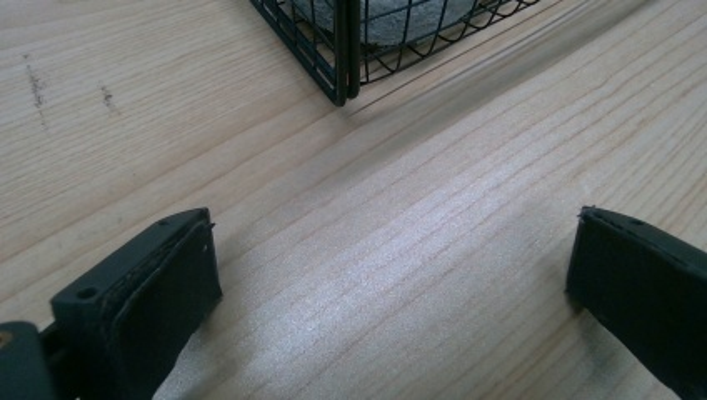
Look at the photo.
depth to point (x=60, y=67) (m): 0.13
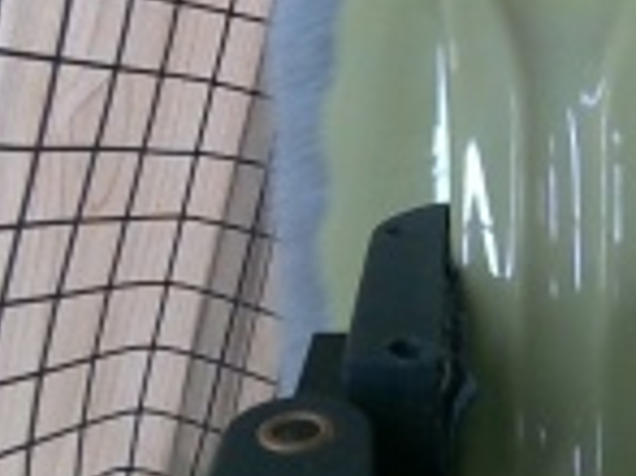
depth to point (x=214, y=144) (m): 0.19
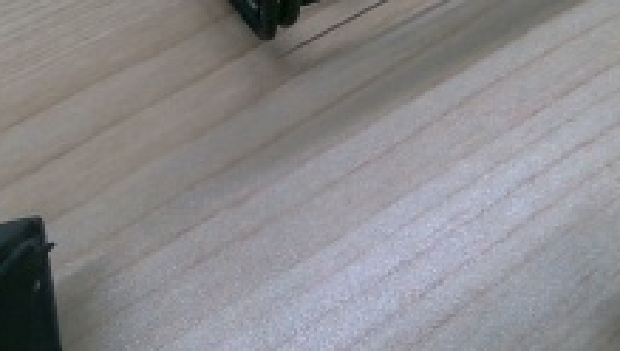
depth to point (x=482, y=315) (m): 0.10
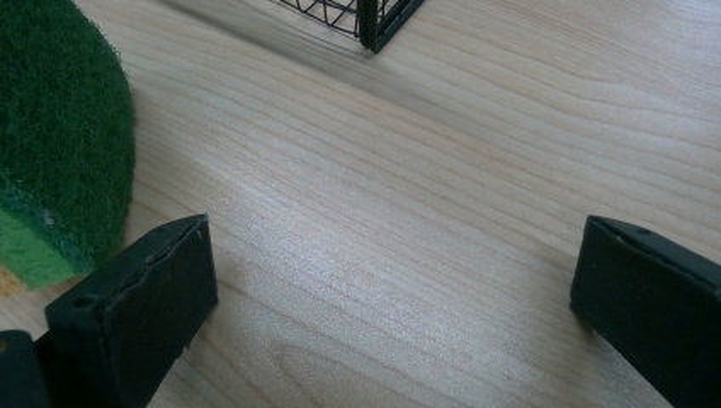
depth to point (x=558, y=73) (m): 0.13
